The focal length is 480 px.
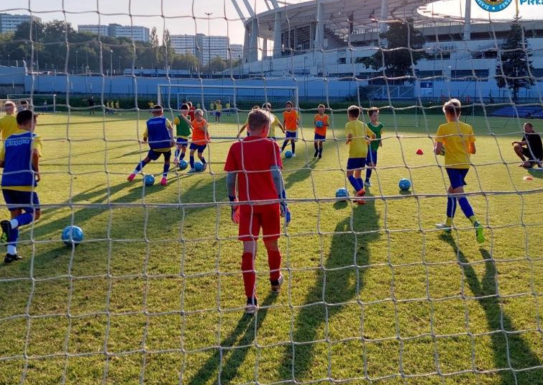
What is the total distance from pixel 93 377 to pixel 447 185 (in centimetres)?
791

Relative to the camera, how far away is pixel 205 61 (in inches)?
193

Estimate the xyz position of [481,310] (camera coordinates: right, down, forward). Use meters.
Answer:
(1.73, 0.97, 4.03)

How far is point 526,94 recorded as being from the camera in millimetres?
30128

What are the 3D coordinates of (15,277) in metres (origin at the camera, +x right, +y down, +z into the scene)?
(-2.48, 0.82, 4.56)

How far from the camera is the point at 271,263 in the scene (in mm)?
4132

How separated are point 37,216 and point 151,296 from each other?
1.84 meters

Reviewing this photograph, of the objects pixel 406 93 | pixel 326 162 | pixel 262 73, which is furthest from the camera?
pixel 406 93

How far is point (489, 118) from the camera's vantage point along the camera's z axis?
28.0 m

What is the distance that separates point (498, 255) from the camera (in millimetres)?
5347

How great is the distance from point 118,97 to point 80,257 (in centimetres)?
2943

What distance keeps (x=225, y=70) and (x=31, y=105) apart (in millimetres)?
2344

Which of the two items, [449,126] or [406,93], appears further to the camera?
[406,93]

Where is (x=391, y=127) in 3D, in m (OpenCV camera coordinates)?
(5.84, -3.15, 23.52)

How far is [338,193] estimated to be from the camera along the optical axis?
7937 millimetres

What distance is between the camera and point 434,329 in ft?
12.1

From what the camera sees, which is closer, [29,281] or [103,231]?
[29,281]

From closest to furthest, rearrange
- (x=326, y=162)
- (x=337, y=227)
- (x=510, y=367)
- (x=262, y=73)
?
(x=510, y=367) < (x=262, y=73) < (x=337, y=227) < (x=326, y=162)

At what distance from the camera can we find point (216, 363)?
3.21 m

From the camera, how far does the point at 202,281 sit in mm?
4535

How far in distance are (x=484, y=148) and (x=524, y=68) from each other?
1059 cm

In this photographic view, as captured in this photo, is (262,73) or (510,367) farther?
(262,73)

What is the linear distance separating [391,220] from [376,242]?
45.0 inches
